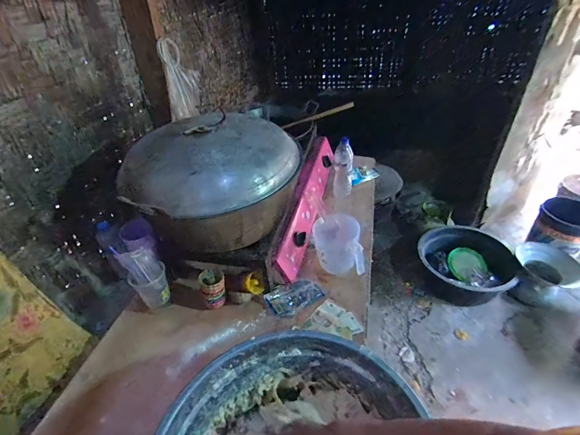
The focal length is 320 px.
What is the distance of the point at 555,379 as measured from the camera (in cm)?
159.2

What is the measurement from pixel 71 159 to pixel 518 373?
6.987ft

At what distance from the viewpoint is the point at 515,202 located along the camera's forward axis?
2.39 m

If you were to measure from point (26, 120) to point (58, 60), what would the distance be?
0.605ft

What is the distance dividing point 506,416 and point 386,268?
0.95 m

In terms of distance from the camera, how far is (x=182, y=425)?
51.9cm

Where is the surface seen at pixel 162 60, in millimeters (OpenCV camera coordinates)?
(-420, -520, 1064)

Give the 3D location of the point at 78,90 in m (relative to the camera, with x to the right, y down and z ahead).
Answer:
(-0.585, -0.351, 0.893)

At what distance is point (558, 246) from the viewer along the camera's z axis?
1891 mm

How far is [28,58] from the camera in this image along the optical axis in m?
0.74

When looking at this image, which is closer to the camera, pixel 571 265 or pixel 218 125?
pixel 218 125

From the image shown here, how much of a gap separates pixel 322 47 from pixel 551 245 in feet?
6.28

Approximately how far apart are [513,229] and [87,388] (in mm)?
2695

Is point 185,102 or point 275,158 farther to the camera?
point 185,102

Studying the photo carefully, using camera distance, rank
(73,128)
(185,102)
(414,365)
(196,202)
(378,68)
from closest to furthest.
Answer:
(196,202) → (73,128) → (185,102) → (414,365) → (378,68)

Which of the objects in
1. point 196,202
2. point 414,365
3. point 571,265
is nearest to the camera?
point 196,202

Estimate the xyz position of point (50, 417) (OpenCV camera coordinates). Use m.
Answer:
(-0.470, 0.393, 0.632)

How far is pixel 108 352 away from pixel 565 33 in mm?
2466

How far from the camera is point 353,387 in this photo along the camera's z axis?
0.61 metres

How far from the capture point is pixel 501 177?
2.31 metres

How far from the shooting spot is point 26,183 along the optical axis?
780 millimetres

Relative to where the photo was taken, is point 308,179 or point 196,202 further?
point 308,179

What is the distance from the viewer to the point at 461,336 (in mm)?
1773
